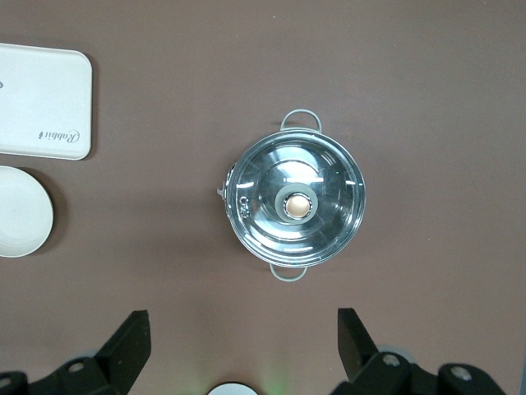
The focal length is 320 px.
The arm's lateral step to align the jaws with the pot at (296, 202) is 64 millimeters right.
The approach-axis offset between the TCP and the pot is 346 millimeters.
